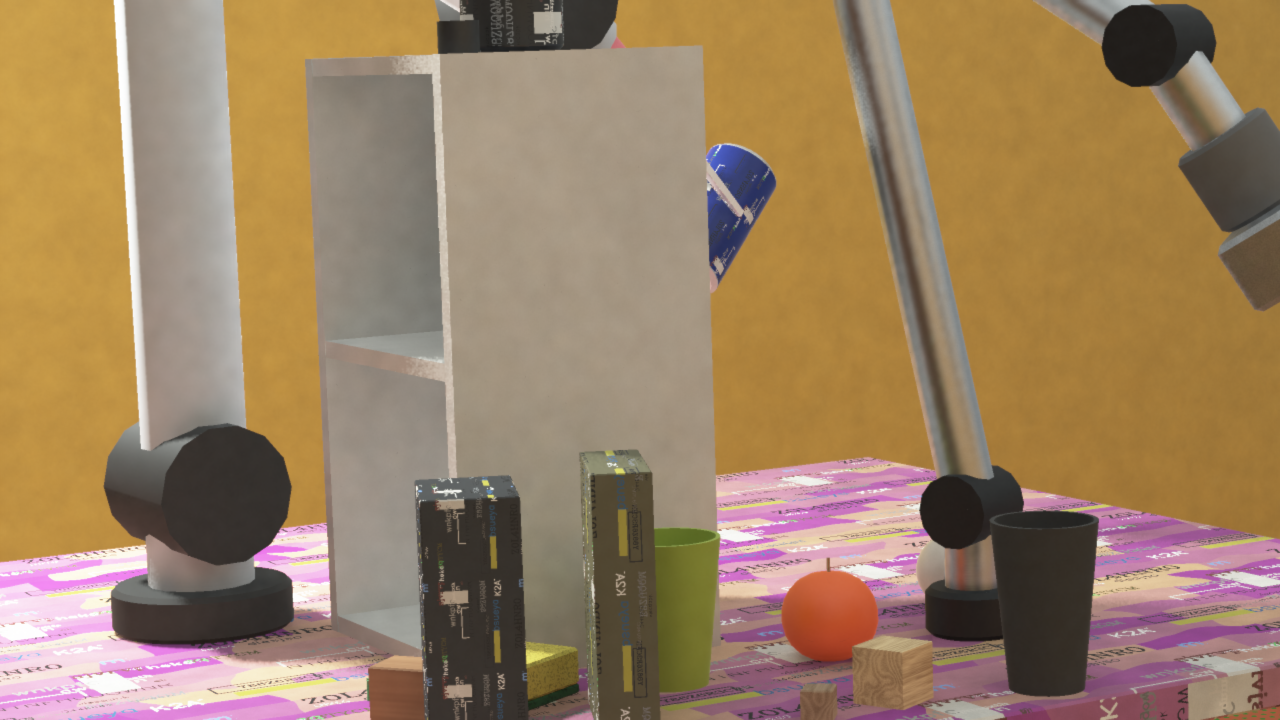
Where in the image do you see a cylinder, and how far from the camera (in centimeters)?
[458, 36], 188.3 centimeters

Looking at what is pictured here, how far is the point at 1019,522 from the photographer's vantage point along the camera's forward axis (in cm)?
183.0

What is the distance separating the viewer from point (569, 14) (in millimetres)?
2145

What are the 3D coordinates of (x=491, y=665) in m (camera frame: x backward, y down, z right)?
(-1.656, 0.186, -0.090)

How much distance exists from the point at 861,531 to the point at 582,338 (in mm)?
596

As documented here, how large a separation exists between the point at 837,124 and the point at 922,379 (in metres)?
3.278

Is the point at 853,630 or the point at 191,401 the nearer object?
the point at 853,630

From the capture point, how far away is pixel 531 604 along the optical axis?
1.895 metres

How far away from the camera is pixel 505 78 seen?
1.852 metres

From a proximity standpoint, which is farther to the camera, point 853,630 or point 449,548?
point 853,630

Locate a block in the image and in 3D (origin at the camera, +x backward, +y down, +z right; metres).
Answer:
(818, 701), at (-1.738, 0.218, 0.114)

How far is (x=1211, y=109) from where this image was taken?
176.5cm

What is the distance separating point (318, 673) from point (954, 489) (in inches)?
18.56

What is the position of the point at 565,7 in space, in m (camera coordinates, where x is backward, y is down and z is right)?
(-2.142, -0.277, -0.059)

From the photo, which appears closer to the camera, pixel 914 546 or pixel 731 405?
pixel 914 546

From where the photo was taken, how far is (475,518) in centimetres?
164.5

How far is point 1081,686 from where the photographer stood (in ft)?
5.897

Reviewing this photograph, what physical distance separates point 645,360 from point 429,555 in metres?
0.330

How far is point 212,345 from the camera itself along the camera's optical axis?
80.56 inches
